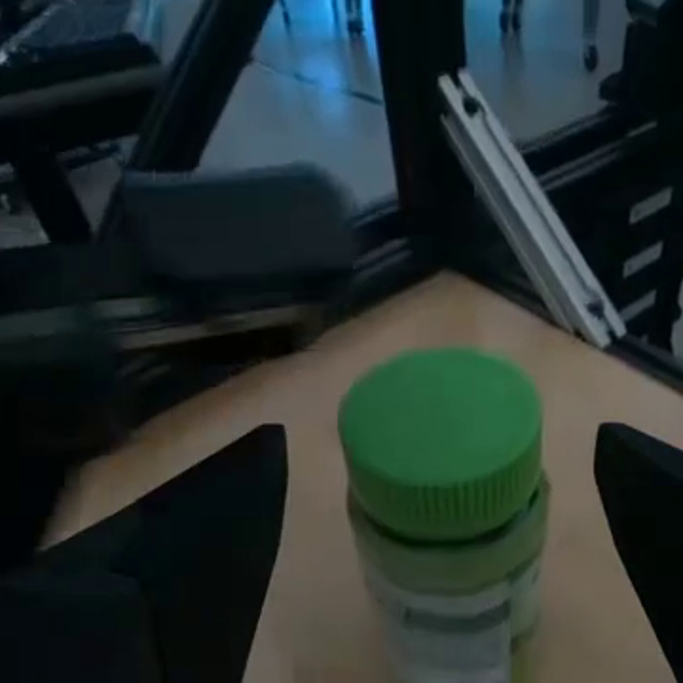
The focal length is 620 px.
Prompt: What's the actual width across the green cap in metres? Roughly is fine. Digits only.
Response: 0.04

Prompt: What distance separates the green cap from the camera in metres? Roughly is fine. Digits only.
Response: 0.12

